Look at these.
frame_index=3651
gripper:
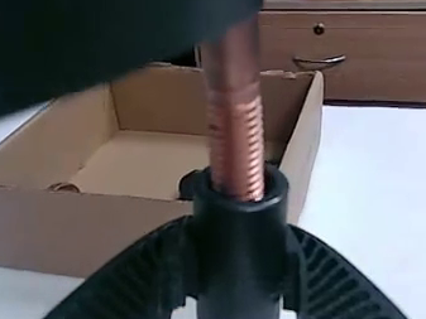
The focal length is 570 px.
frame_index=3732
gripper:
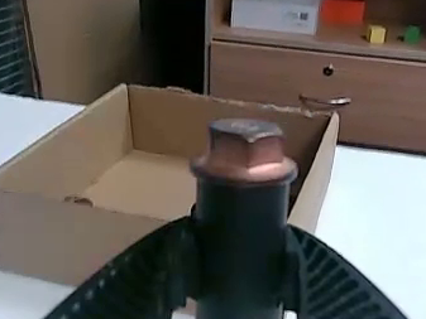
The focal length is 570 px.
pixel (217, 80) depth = 129 cm
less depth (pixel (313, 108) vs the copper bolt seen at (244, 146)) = The copper bolt seen at (244, 146)
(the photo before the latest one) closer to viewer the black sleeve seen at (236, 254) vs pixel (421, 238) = The black sleeve seen at (236, 254)
